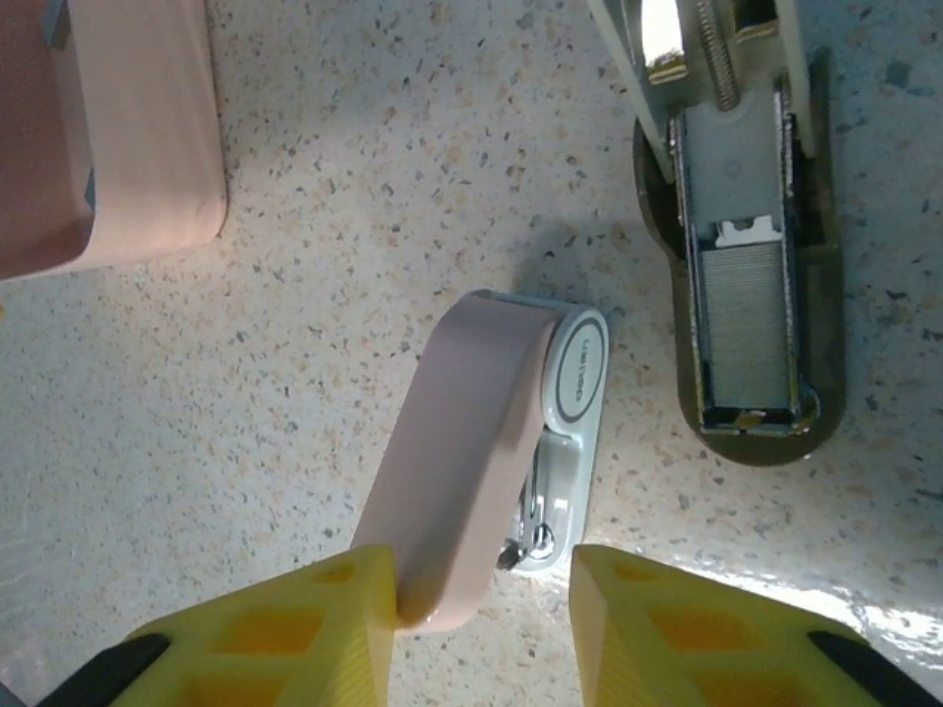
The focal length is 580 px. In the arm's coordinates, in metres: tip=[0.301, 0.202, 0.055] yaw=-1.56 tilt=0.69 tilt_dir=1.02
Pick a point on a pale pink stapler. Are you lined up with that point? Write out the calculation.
Pale pink stapler: at (472, 457)
Spot straight below the gripper: (509, 554)
Gap right in the picture ~ -0.006 m
Gap up in the picture ~ 0.017 m
Picture right, in the arm's axes = (cos(yaw), sin(yaw)) = (cos(-1.56), sin(-1.56)) = (0.011, -1.000)
Picture up, in the arm's axes = (-sin(yaw), cos(yaw)) = (1.000, 0.011)
Move = gap right * picture right + gap up * picture up = -0.006 * (0.011, -1.000) + 0.017 * (1.000, 0.011) = (0.017, 0.006) m
Target = tip + move = (0.301, 0.202) + (0.017, 0.006) = (0.318, 0.208) m
Distance to move = sqrt(0.017**2 + 0.006**2) = 0.018 m
Lined up (within 0.02 m)? 0.018 < 0.02, so yes
